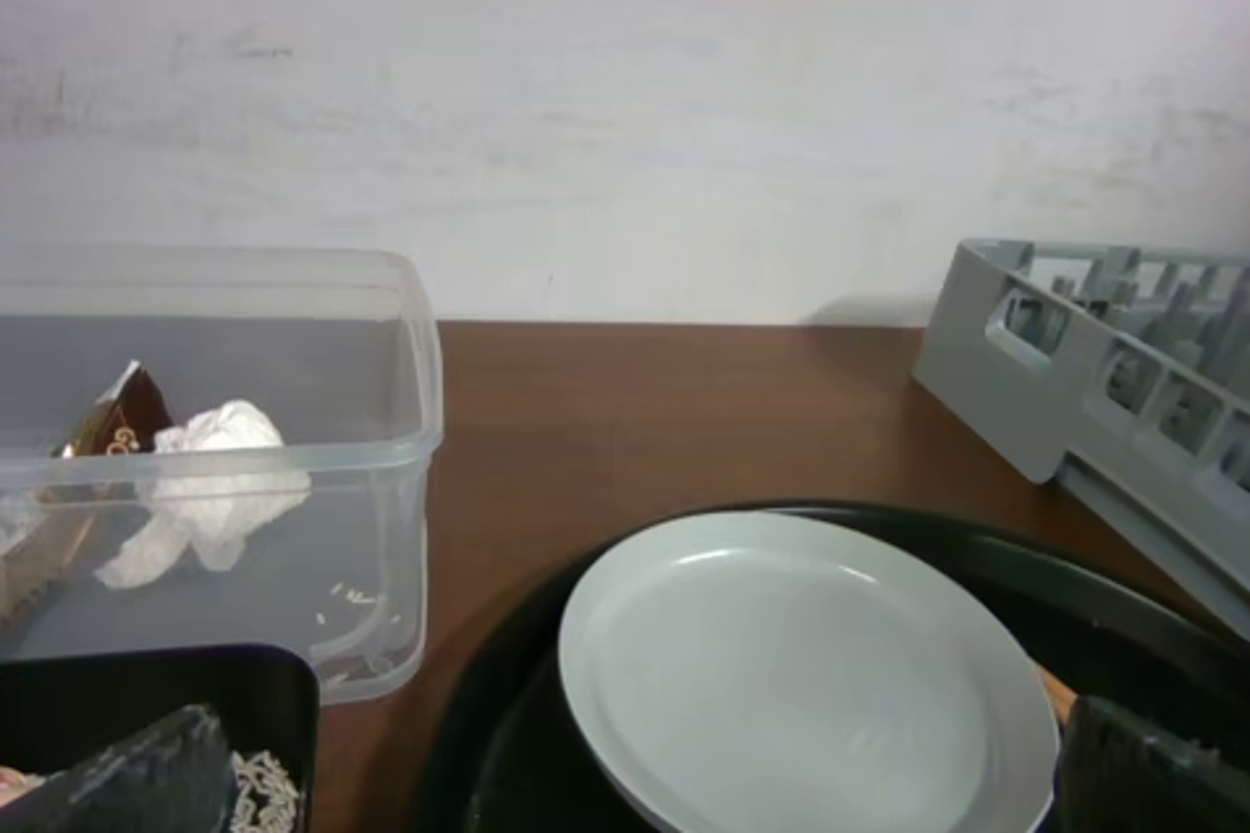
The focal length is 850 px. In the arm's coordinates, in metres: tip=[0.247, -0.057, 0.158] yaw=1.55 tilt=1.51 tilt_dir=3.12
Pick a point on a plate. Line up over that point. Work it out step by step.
Plate: pixel (795, 695)
Where the gripper would land: below the picture
Gap right in the picture ≈ 0.079 m
Gap up in the picture ≈ 0.181 m
Picture right, in the arm's axes = (cos(yaw), sin(yaw)) = (cos(1.55), sin(1.55)) = (0.021, 1.000)
Picture up, in the arm's axes = (-sin(yaw), cos(yaw)) = (-1.000, 0.021)
Move = gap right · picture right + gap up · picture up = 0.079 · (0.021, 1.000) + 0.181 · (-1.000, 0.021) = (-0.179, 0.083) m
Goal = tip + move = (0.247, -0.057) + (-0.179, 0.083) = (0.068, 0.026) m
Length of the move = √((-0.179)² + 0.083²) = 0.197 m
Lined up to begin with (within 0.02 m)? 0.197 ≥ 0.02, so no
